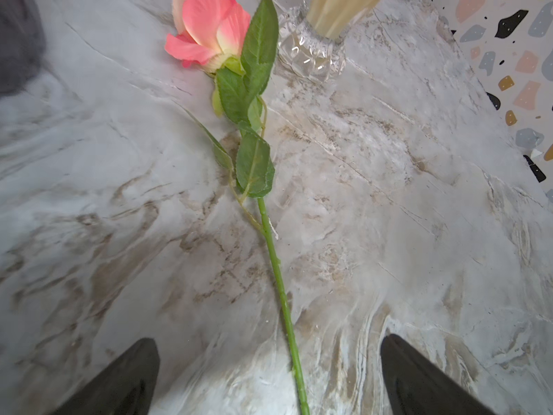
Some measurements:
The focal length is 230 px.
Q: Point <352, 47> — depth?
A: Looks like 31.5 cm.
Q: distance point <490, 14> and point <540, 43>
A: 9.8 cm or so.
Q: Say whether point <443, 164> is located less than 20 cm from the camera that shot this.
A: No.
